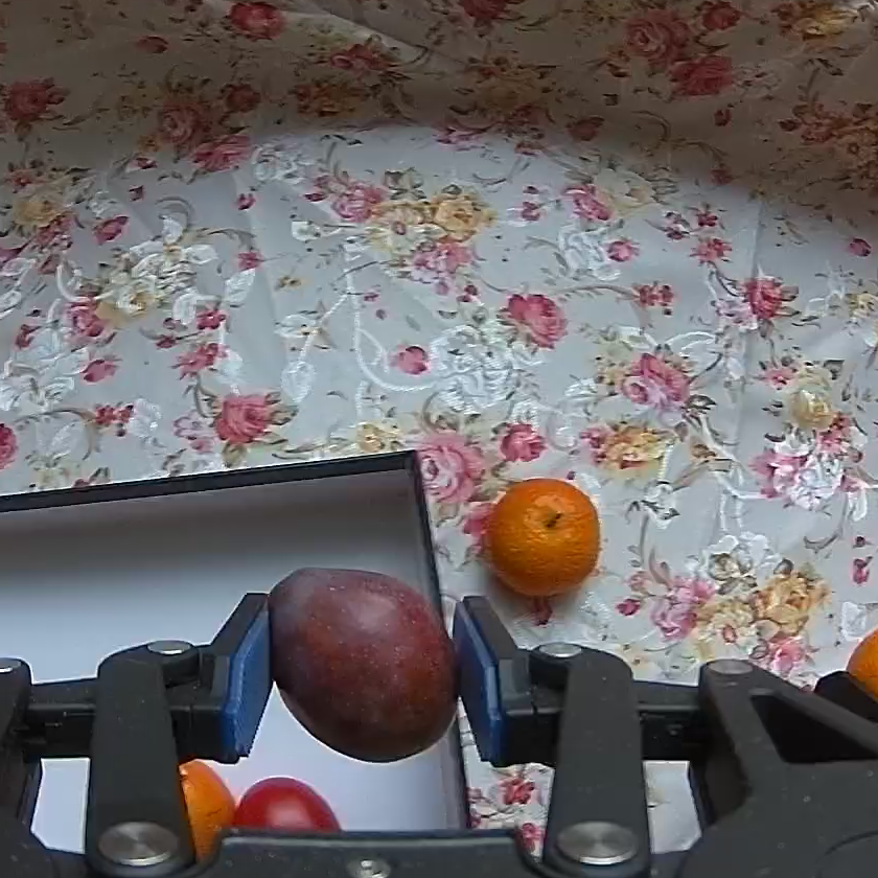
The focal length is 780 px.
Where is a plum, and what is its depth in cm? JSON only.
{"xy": [361, 653], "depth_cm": 12.3}
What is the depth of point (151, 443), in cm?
30.5
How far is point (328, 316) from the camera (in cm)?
32.4
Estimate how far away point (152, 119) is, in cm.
36.3
